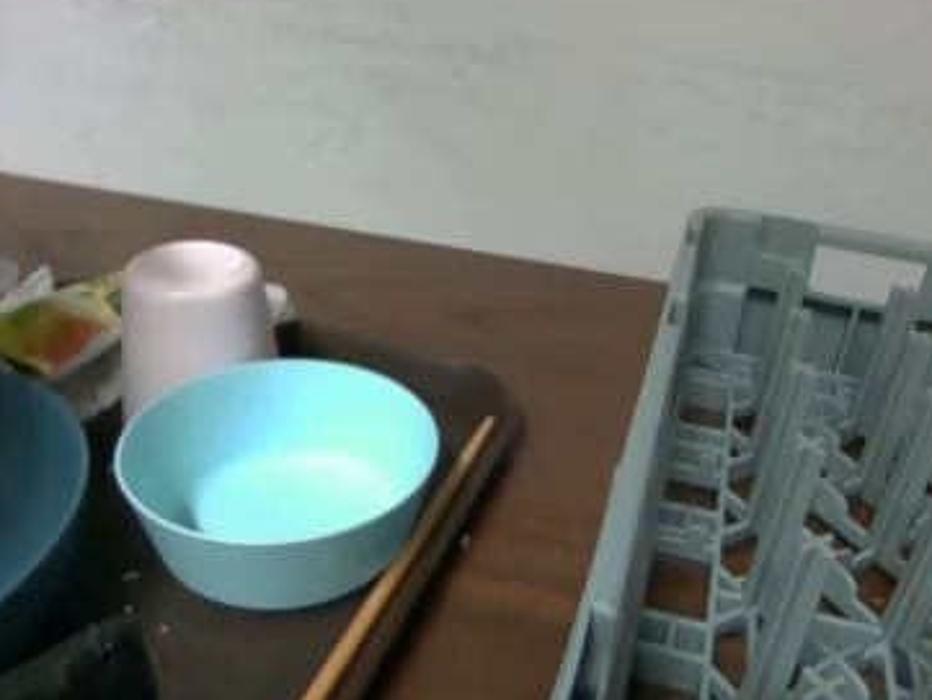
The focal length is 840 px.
In the image, to move the small bowl @ (277, 458) to the brown tray @ (236, 657), is the direction down or up?
down
Is the small bowl @ (277, 458) narrow enough to fit between fingers with a 6.9 cm opening?
No
